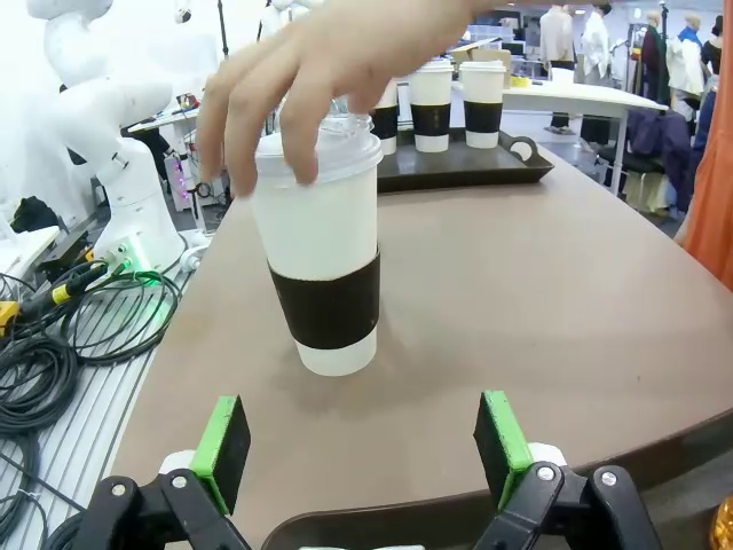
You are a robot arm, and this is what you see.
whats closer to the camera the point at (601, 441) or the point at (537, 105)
The point at (601, 441).
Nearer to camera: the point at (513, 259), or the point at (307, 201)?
The point at (307, 201).
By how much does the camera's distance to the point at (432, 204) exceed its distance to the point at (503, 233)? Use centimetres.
8.4 cm.
